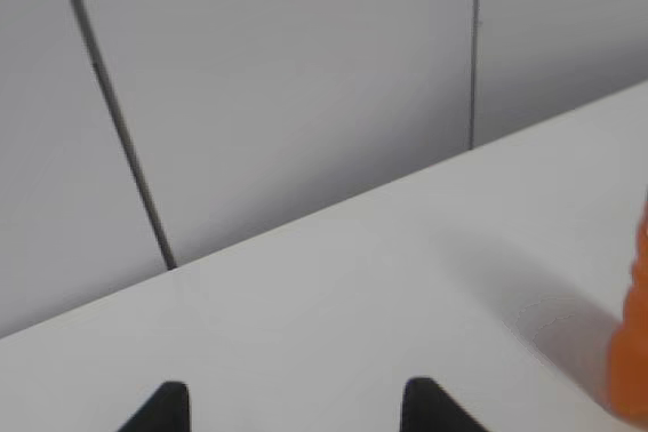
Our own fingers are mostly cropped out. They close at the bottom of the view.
### Camera view: the bottle at [629, 345] left or right of the gripper?
right

### Going 10 centimetres along the direction the fingers point: short of the bottle at [629, 345] still? (yes/no)
yes

